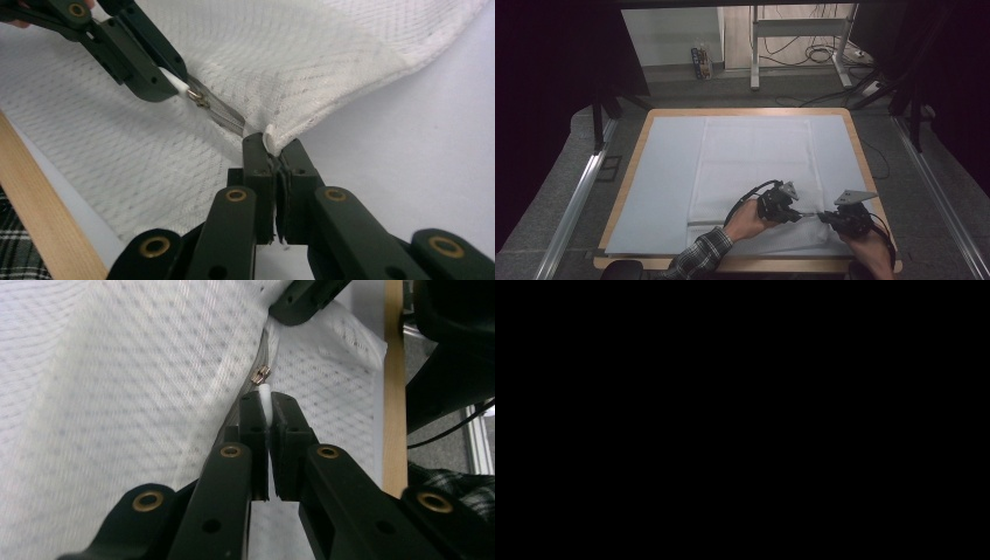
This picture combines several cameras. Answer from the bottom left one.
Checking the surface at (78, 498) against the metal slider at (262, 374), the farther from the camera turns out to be the metal slider at (262, 374).
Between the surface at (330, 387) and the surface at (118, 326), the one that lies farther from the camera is the surface at (330, 387).
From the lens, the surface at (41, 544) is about 11 centimeters away.
